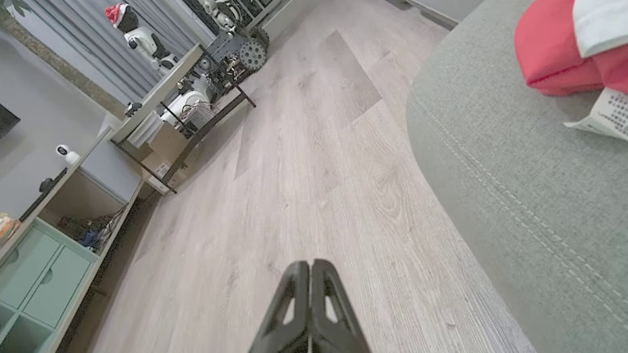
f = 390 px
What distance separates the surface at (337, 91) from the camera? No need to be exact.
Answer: 169 cm.
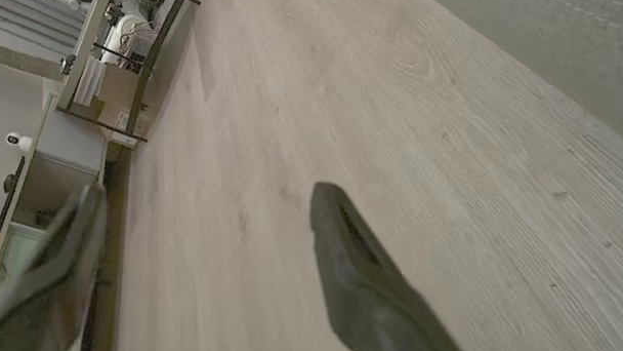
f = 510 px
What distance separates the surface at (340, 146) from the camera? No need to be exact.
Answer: 99 cm.
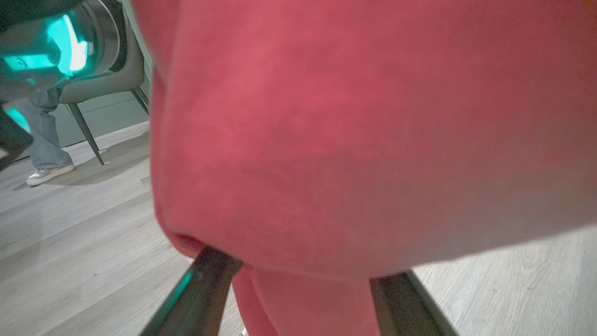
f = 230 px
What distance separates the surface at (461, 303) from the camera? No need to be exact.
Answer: 55 cm.
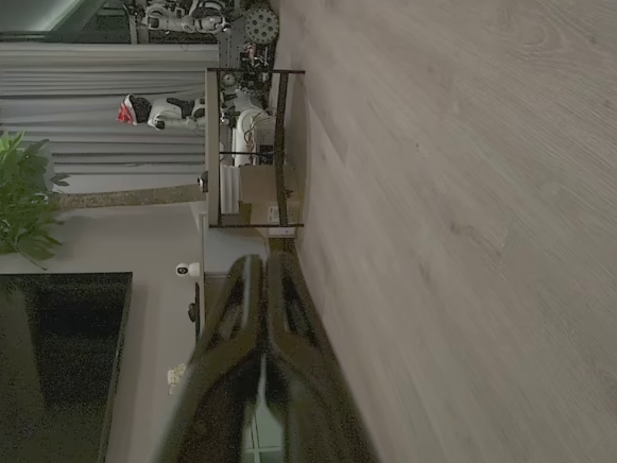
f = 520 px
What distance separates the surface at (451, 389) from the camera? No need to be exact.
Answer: 114 cm.
